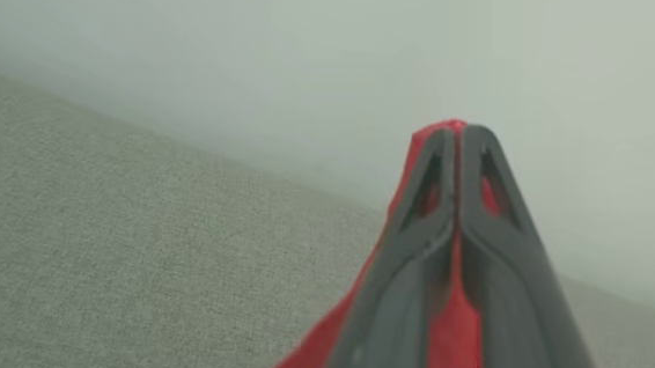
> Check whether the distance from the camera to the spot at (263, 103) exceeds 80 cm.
No
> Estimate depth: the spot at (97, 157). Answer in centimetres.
40.0 cm
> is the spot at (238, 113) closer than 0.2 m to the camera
No
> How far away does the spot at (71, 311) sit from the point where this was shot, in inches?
11.5 in
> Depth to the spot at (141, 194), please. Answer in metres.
0.383 m
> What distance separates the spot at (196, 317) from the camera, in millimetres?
316 mm
